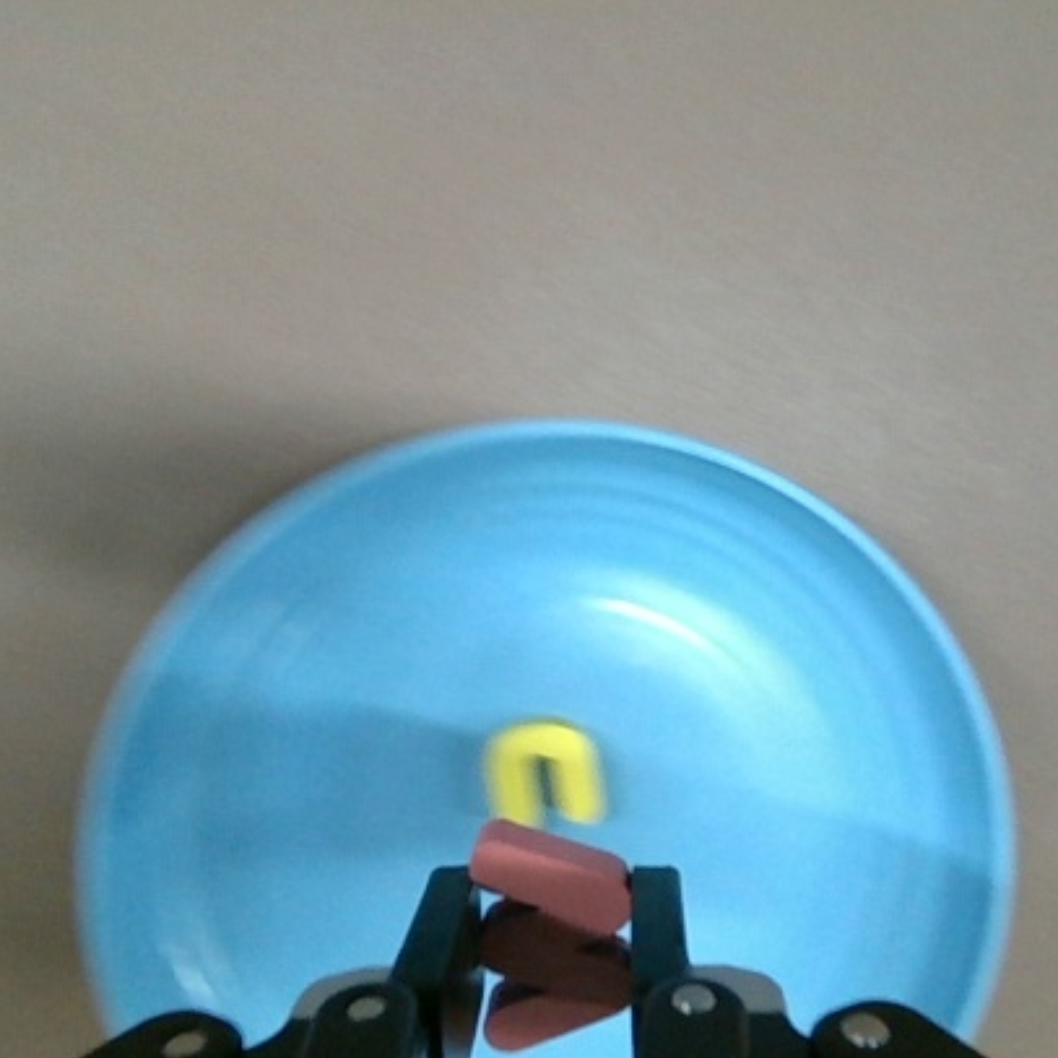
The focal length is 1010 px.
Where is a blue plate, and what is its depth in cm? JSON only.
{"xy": [625, 580], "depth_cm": 22.7}
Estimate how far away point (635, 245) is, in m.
0.22
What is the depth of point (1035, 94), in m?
0.23
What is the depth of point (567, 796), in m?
0.23
